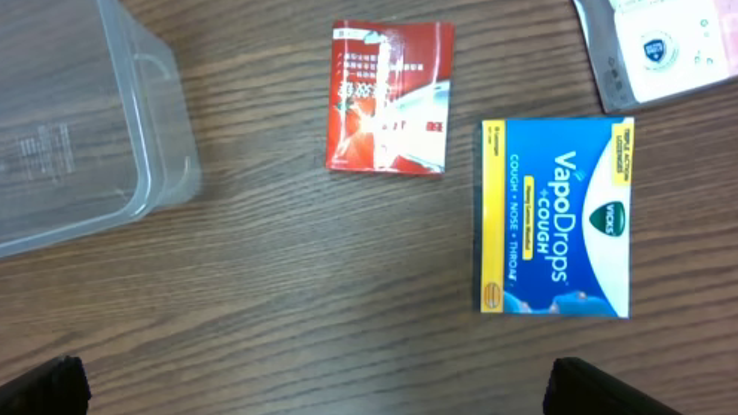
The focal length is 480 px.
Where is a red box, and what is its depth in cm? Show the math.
Pixel: (392, 58)
Opposite edges: (385, 171), (393, 24)
Span in the image = √((393 − 385)² + (171 − 24)²) = 147 px
Real span ≈ 8.6 cm
Depth = focal length × real span / span in the image = 480 × 8.6 / 147 = 28.1 cm
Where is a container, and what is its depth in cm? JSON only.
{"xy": [11, 100], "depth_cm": 35.2}
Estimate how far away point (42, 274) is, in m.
0.35
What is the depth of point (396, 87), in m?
0.28
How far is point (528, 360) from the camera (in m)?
0.30
